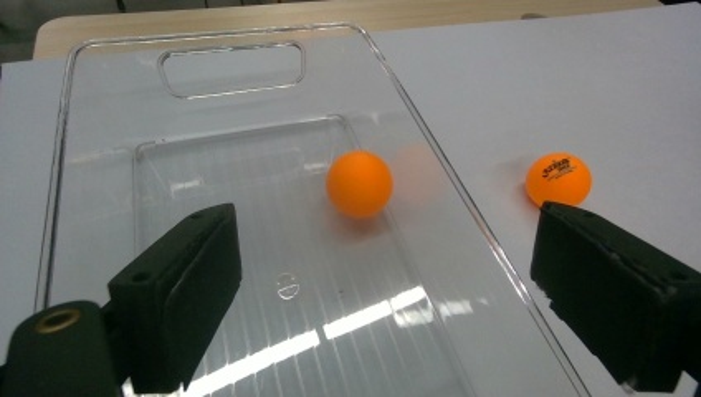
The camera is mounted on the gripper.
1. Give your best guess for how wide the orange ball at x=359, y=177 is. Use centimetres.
Looks like 3.9 cm.
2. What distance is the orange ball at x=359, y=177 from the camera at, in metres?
Close to 0.202 m.
